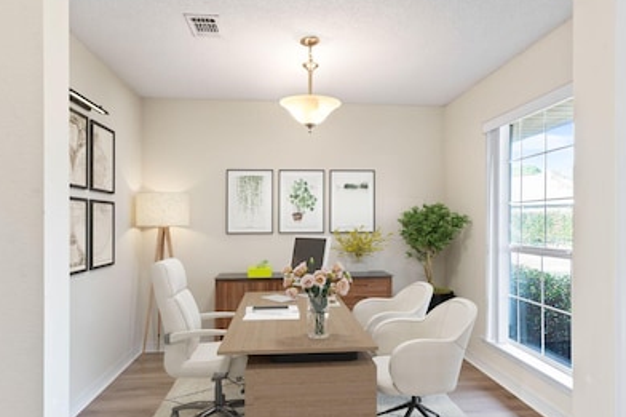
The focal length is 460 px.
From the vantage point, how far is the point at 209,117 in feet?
16.4

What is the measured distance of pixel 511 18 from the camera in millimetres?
2934

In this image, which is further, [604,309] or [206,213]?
[206,213]

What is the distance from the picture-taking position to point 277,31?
10.2ft

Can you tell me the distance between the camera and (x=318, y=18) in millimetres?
2929

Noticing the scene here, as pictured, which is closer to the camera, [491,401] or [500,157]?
[491,401]

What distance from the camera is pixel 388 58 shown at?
3667 millimetres

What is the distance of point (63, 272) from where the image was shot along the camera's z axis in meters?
1.18

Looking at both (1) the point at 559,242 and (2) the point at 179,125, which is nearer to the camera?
(1) the point at 559,242

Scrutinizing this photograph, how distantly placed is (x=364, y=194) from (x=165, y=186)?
2.14 metres

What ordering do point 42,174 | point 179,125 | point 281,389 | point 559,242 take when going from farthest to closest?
point 179,125 > point 559,242 > point 281,389 > point 42,174

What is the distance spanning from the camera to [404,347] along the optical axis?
2.52m

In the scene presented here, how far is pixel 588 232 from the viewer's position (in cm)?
129

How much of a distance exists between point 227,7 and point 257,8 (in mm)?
179

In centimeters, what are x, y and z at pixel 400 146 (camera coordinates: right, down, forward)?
(97, -69, 517)

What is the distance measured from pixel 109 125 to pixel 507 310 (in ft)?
12.4

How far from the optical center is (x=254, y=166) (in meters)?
5.02

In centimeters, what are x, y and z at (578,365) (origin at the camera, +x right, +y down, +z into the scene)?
(78, 46, 134)

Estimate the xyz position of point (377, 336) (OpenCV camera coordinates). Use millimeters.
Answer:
(447, 879, 3170)

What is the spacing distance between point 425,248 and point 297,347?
8.69ft

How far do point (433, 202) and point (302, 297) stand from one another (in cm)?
216

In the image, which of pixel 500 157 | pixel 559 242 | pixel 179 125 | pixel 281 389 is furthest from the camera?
pixel 179 125

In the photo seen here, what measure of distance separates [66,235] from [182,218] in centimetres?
344
